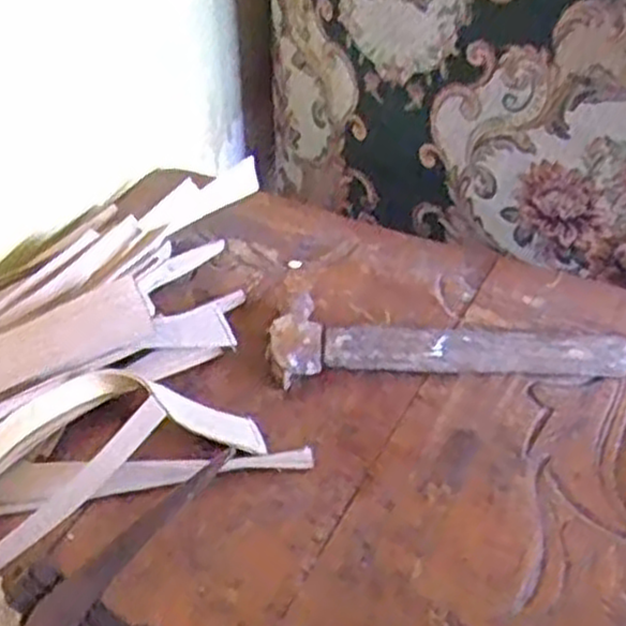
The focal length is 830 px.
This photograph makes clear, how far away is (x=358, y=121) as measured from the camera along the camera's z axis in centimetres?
65.2

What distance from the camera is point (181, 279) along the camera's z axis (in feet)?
1.870

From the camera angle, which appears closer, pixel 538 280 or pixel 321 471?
pixel 321 471

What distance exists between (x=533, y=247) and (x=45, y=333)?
1.149 feet

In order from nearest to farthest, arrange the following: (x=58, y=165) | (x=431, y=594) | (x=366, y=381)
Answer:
(x=431, y=594) → (x=366, y=381) → (x=58, y=165)

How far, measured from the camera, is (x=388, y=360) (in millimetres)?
487

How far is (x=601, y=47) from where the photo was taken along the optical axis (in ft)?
1.675

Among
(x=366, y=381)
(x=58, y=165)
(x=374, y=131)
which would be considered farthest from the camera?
(x=58, y=165)

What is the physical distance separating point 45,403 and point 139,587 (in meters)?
0.116

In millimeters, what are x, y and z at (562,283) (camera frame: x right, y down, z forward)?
(168, -20, 568)

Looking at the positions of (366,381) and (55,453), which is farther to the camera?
(366,381)

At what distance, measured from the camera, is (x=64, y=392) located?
1.452 feet

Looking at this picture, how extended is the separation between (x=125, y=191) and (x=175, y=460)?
317 millimetres

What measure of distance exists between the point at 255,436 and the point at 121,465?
73mm

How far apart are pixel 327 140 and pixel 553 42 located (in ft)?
0.723

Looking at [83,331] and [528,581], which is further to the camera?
[83,331]

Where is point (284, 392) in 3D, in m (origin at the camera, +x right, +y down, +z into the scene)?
(-0.017, 0.047, 0.483)

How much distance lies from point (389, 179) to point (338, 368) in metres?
0.225

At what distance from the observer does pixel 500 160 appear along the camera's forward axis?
59.5 cm

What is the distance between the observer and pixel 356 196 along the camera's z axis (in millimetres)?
707

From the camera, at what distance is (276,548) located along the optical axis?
40.2 cm

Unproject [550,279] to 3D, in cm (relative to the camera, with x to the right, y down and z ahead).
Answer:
(16.1, -2.3, 57.1)

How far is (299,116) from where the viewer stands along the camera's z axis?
0.719 m
